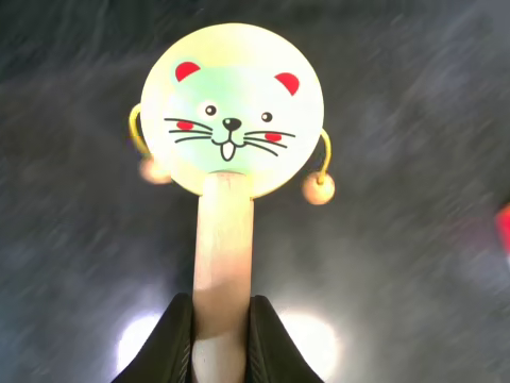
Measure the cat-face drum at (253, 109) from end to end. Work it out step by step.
Physical size ≈ 4.8 cm
Edge pixels: (142, 105), (323, 113)
Size in the image = √((323 − 142)² + (113 − 105)²) = 181 px
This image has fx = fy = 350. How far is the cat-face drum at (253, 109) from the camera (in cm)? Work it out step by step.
Depth = focal length × physical size ÷ size in the image = 350 × 4.8 ÷ 181 = 9.3 cm
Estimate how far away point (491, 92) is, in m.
0.23
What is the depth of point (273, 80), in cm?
8.9
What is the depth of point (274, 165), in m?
0.09
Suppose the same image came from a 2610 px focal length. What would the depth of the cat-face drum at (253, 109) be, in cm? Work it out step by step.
Depth = focal length × physical size ÷ size in the image = 2610 × 4.8 ÷ 181 = 69.2 cm
